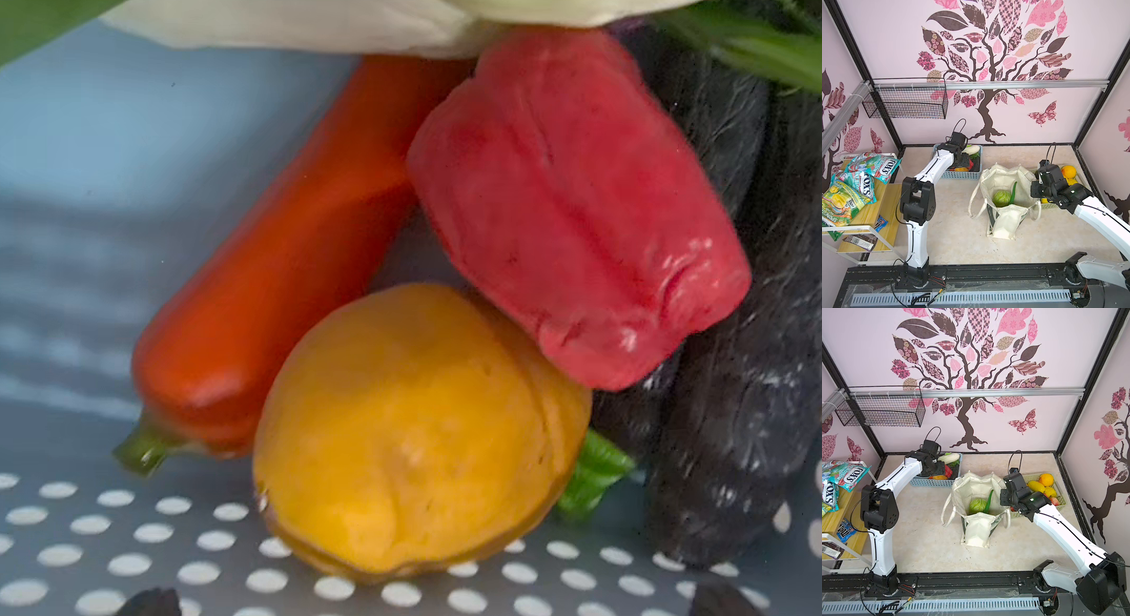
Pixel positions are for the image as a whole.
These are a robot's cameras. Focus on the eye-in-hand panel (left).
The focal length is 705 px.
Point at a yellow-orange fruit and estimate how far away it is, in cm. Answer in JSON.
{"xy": [417, 428], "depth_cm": 13.8}
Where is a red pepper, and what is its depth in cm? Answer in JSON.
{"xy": [577, 209], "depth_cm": 14.2}
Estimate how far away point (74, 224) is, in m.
0.205
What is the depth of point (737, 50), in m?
0.143
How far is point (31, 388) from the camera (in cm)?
20.2
